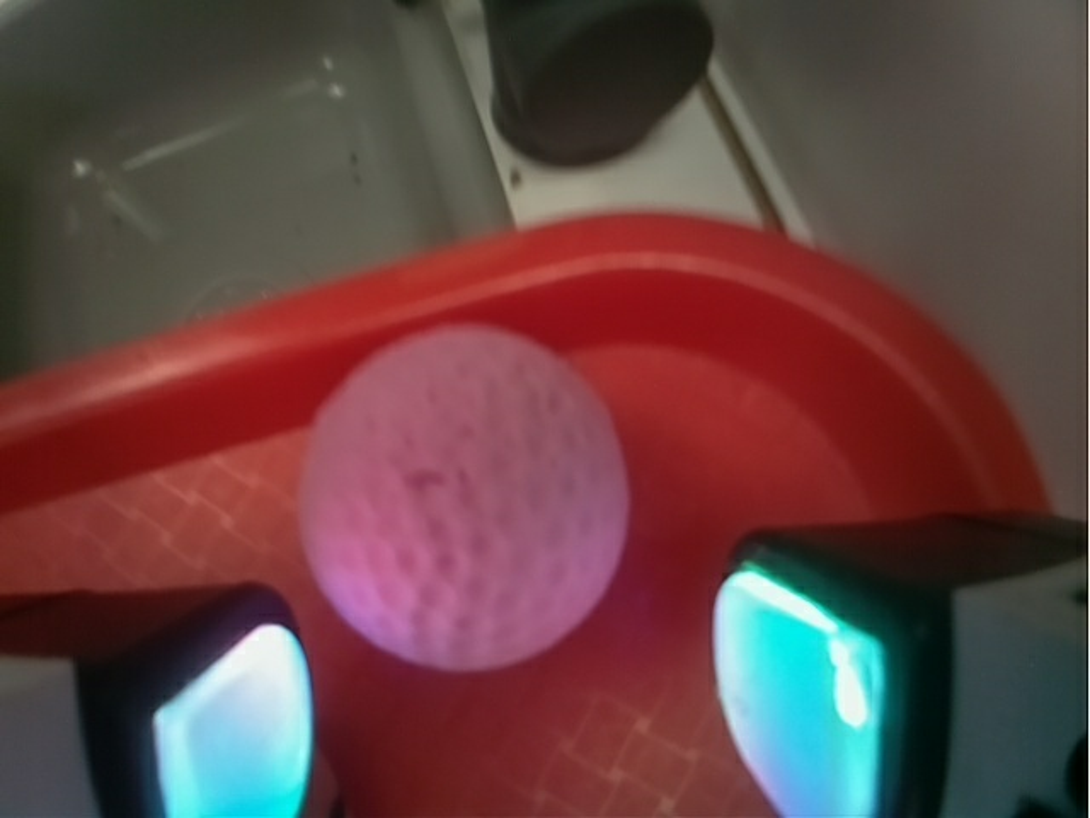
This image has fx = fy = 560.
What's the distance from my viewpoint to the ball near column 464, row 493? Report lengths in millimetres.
54 mm

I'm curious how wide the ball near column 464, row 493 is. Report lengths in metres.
0.036 m

